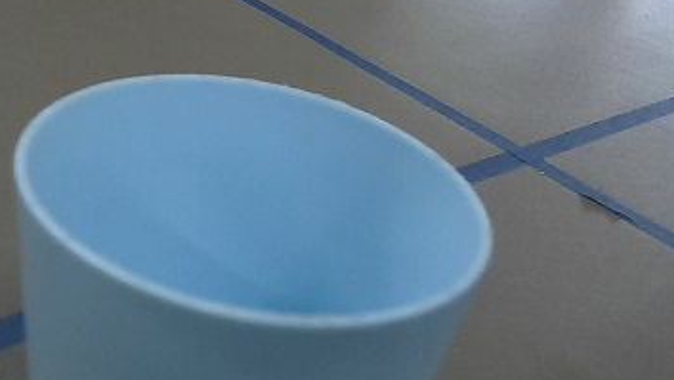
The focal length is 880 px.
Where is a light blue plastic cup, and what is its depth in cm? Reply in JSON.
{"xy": [254, 262], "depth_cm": 18.7}
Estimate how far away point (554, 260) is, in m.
0.300
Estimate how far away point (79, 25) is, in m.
0.410
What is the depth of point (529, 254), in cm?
30.1
